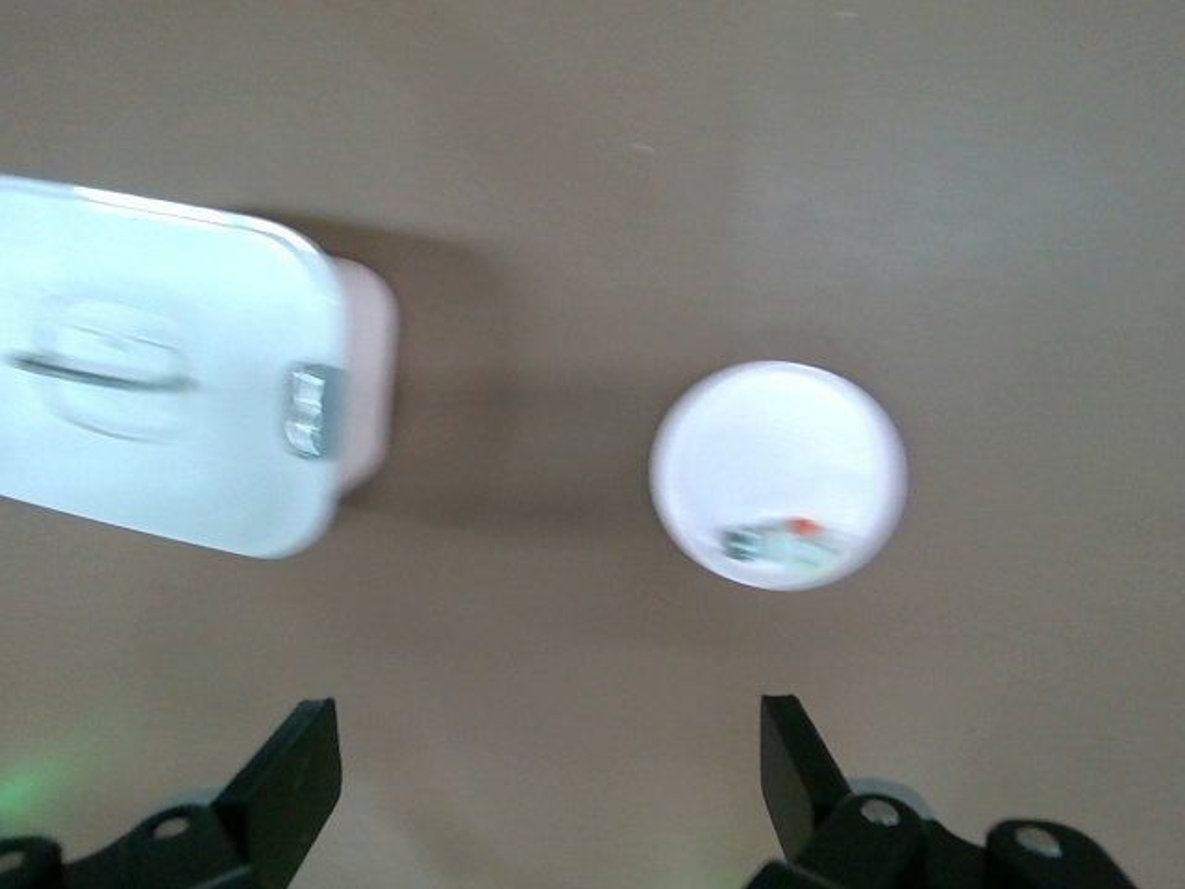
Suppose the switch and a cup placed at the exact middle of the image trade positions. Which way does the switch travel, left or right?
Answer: Left
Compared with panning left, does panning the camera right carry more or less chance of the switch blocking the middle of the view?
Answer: More
